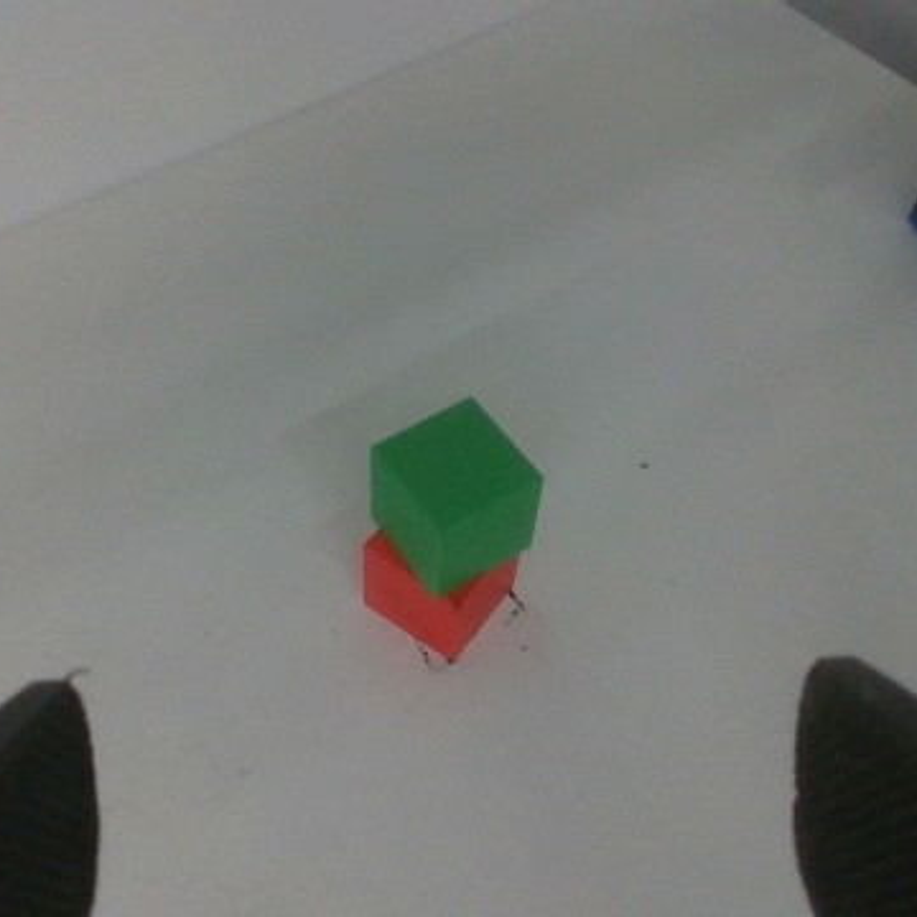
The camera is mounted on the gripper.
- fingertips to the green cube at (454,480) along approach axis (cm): 32
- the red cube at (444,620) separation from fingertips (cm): 38
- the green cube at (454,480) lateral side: right
